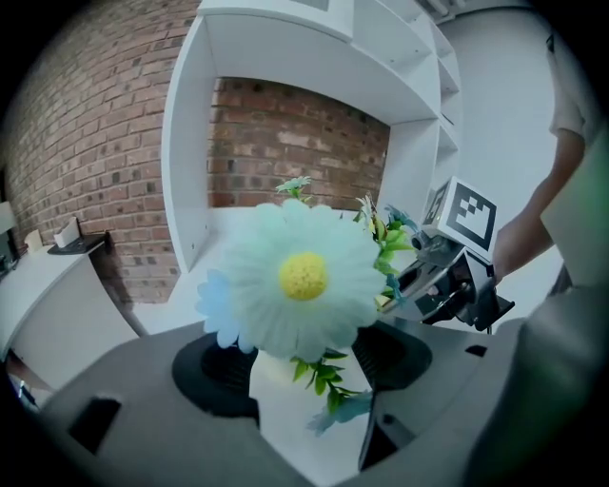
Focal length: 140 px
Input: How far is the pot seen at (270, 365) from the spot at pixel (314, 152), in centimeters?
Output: 63.3
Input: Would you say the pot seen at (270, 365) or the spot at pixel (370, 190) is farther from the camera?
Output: spot at pixel (370, 190)
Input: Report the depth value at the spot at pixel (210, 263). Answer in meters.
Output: 0.280
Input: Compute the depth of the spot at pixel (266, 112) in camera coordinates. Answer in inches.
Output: 15.4
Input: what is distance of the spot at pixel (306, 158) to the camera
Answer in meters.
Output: 0.515
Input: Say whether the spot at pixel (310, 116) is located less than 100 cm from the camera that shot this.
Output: Yes.
